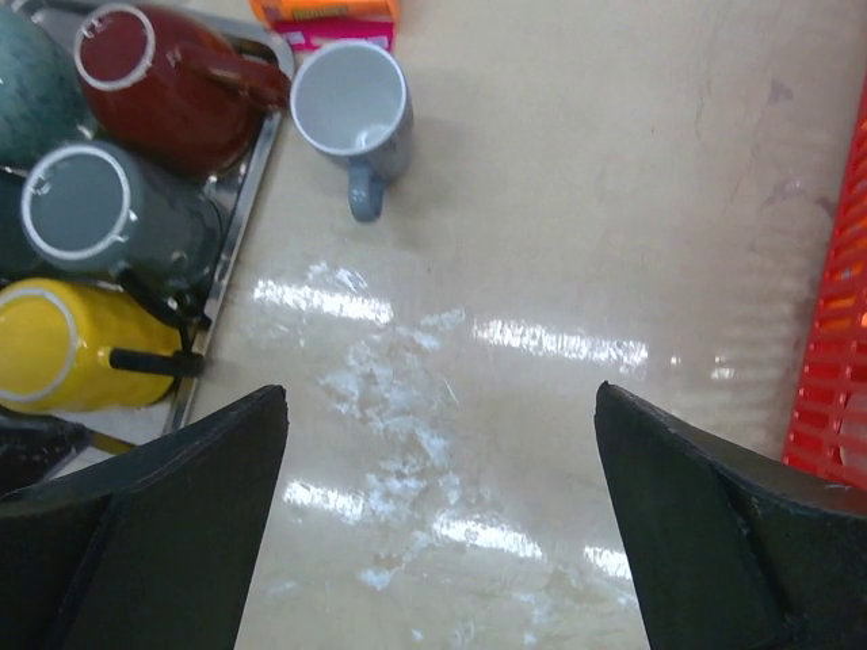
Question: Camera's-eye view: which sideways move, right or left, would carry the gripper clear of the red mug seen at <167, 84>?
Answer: right

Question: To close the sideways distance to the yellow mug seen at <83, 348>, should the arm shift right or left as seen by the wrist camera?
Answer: left

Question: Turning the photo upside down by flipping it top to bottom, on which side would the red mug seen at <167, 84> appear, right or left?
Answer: left

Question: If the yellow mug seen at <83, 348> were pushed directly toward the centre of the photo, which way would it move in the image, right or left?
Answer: right

